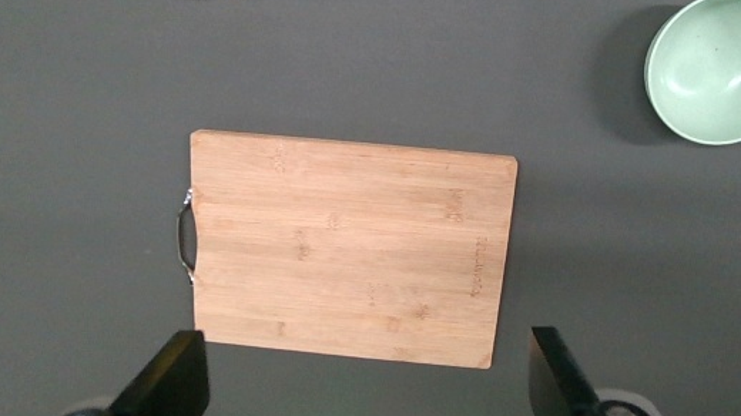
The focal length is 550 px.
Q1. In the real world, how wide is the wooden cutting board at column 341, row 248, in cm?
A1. I'd estimate 32.5 centimetres.

